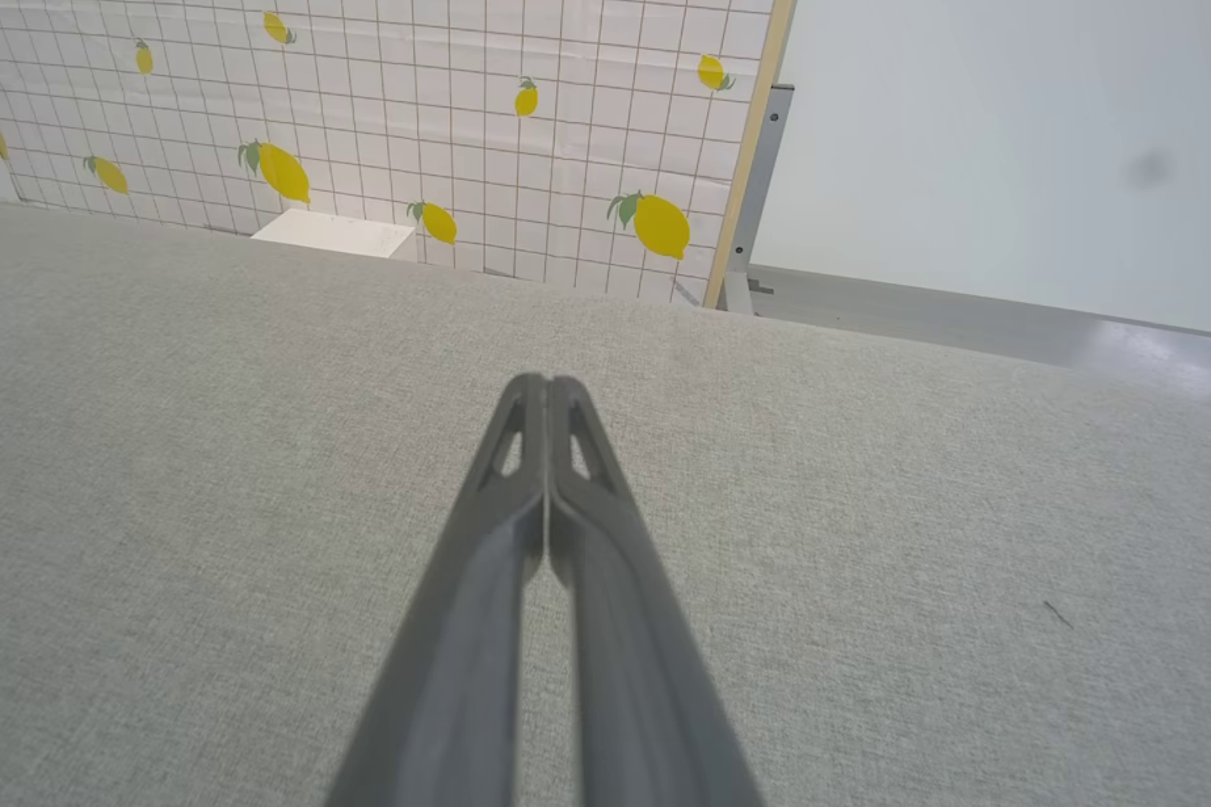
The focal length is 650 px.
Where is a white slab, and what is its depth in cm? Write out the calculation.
Pixel: (303, 227)
Edges: (270, 223), (411, 244)
Size in the image = √((411 - 270)² + (244 - 223)²) = 143 px
Real size ≈ 22.1 cm
Depth = focal length · real size / size in the image = 650 · 22.1 / 143 = 100.5 cm
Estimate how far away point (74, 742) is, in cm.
18.6
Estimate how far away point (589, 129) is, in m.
0.83
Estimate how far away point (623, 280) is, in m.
0.92
